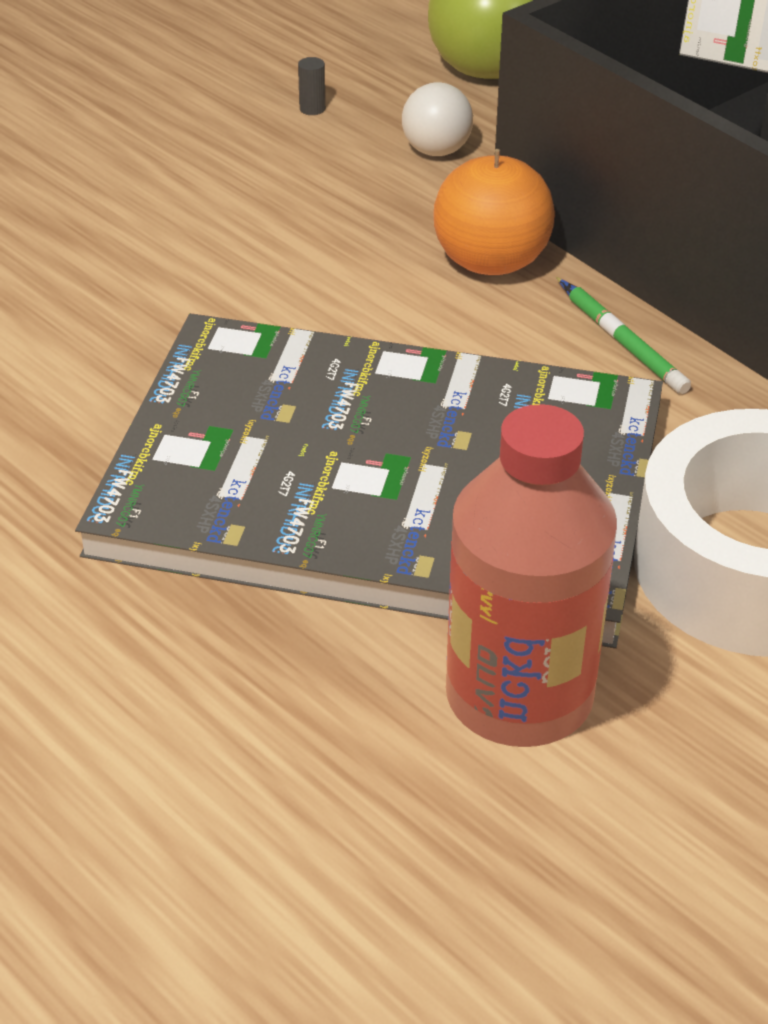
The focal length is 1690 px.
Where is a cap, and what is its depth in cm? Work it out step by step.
Pixel: (311, 86)
Edge pixels: (311, 57), (312, 114)
Span in the image = sqrt((312 - 311)**2 + (114 - 57)**2) = 57 px
True span ~ 3.4 cm
Depth = focal length * true span / span in the image = 1690 * 3.4 / 57 = 100.8 cm
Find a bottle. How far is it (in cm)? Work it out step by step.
Pixel: (529, 585)
Edge pixels: (450, 570), (609, 580)
Span in the image = sqrt((609 - 450)**2 + (580 - 570)**2) = 159 px
True span ~ 6.1 cm
Depth = focal length * true span / span in the image = 1690 * 6.1 / 159 = 64.8 cm
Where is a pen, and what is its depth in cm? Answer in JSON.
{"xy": [627, 338], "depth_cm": 88.0}
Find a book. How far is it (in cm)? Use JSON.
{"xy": [342, 461], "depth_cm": 79.5}
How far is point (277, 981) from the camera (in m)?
0.61
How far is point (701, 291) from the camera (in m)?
0.88
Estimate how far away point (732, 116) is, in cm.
105.2
